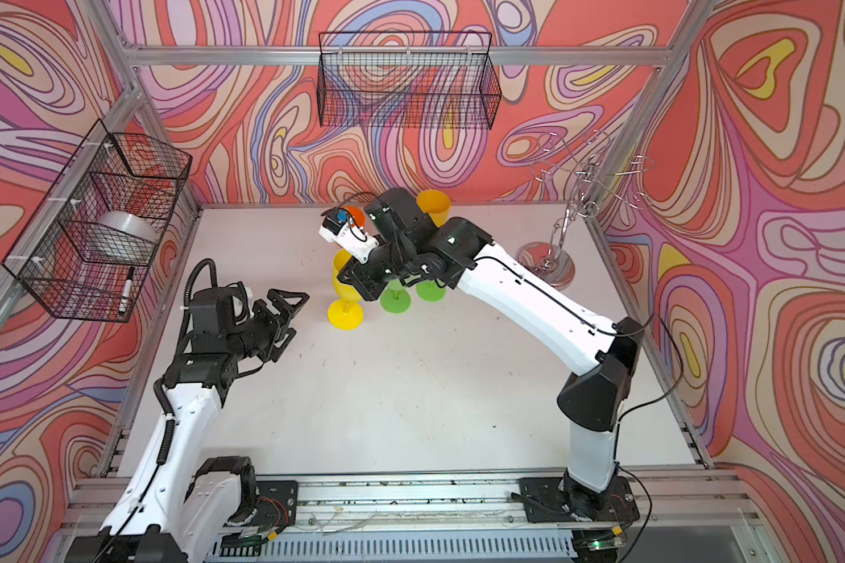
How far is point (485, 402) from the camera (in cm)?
87.1
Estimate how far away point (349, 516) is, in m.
0.735
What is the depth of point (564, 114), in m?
1.069
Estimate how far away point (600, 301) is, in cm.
103.6
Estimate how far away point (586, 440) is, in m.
0.573
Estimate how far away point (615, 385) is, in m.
0.438
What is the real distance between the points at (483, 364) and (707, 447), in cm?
47.1
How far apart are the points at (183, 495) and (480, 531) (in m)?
0.523
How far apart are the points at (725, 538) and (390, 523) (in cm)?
57.9
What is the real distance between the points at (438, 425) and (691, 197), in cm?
71.4
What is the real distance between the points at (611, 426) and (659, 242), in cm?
63.7
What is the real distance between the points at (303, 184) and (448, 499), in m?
0.861
